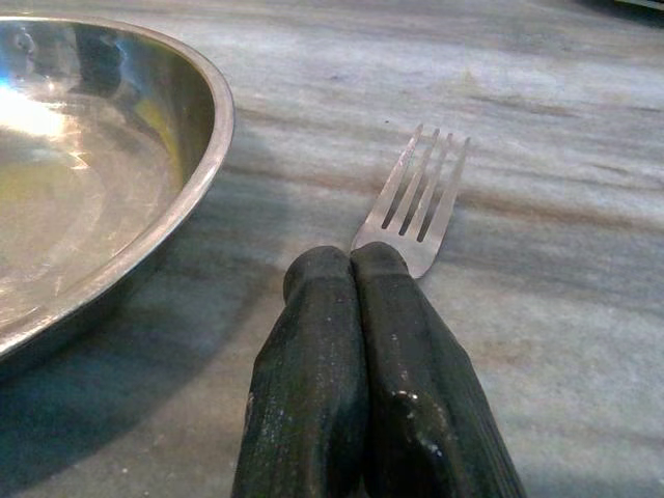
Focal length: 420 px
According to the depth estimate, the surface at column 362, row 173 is 5.4 inches from the camera.
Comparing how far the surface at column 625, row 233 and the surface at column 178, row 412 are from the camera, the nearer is the surface at column 178, row 412.
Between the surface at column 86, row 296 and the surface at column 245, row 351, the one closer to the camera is the surface at column 86, row 296.
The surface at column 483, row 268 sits 4.4 inches from the camera.
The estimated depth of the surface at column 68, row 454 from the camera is 3.0 inches.
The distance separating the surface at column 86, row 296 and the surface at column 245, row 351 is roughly 1.3 inches.
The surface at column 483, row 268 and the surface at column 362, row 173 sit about 1.9 inches from each other.
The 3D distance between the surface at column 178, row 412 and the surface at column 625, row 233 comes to 5.0 inches.
